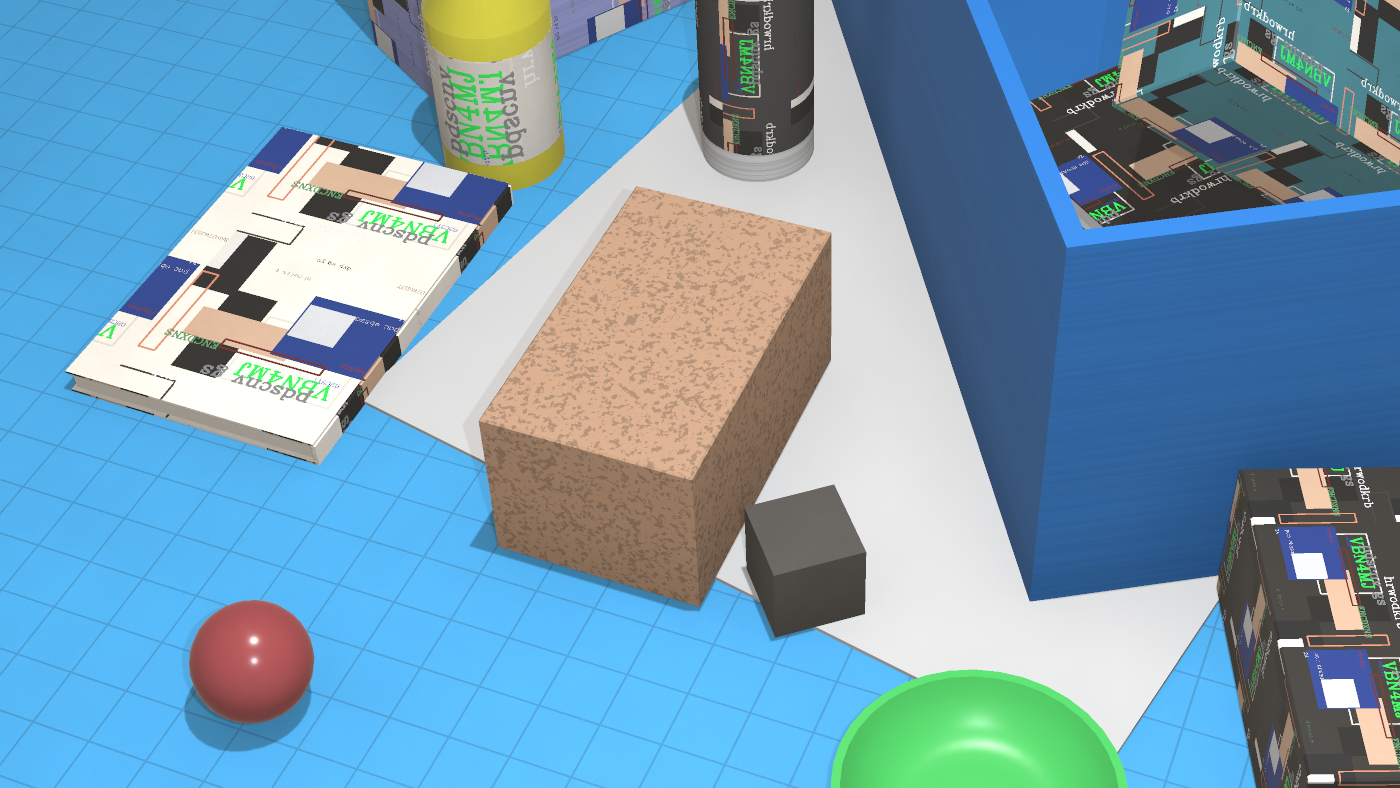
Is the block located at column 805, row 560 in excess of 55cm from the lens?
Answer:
Yes
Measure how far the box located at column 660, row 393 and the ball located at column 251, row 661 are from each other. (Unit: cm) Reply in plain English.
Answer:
Straight-line distance, the box located at column 660, row 393 to the ball located at column 251, row 661: 16.9cm.
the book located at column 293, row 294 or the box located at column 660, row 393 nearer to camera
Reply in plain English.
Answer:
Of the book located at column 293, row 294 and the box located at column 660, row 393, nearest the camera position is the box.
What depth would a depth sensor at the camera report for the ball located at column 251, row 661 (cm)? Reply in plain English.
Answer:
The depth of the ball located at column 251, row 661 is 73.8cm.
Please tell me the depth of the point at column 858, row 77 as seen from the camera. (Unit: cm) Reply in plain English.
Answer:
The range from the camera to the point at column 858, row 77 is 101.3cm.
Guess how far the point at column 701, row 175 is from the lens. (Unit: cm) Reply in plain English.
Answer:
The camera depth at the point at column 701, row 175 is 97.1cm.
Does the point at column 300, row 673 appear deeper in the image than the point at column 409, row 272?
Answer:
No
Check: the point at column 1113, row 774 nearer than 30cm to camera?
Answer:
No
